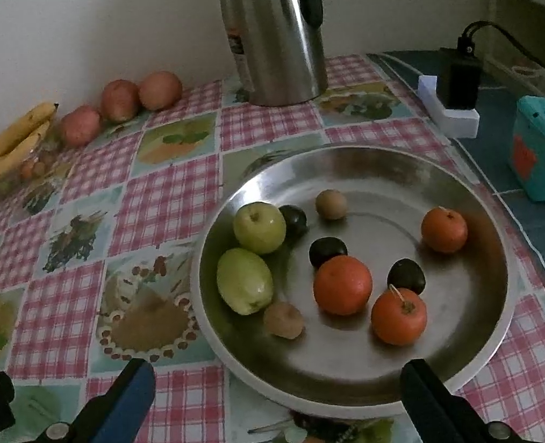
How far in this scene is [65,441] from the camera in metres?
0.055

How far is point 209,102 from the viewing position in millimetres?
492

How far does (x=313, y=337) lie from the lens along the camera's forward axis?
21.0 cm

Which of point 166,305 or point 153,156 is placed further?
point 153,156

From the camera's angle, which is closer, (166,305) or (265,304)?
(265,304)

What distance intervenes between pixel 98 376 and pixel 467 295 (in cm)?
29.1

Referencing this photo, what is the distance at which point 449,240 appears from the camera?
0.712 ft

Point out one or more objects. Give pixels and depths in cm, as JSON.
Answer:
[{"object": "steel thermos jug", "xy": [274, 11], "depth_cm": 34.9}, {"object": "round metal tray", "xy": [385, 166], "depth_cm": 28.6}]

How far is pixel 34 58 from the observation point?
0.446 m

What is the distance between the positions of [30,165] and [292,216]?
1.661 ft

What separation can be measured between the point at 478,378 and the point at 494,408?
0.023 meters

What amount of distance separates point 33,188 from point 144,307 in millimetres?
389

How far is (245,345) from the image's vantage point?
20.3 centimetres

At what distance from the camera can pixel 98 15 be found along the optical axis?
431mm

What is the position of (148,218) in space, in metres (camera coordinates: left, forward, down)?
(0.129, 0.329, -0.006)

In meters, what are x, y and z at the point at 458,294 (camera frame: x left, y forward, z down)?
(-0.134, 0.206, 0.048)

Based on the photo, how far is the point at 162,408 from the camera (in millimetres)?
191

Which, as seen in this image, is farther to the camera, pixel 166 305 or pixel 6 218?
pixel 6 218
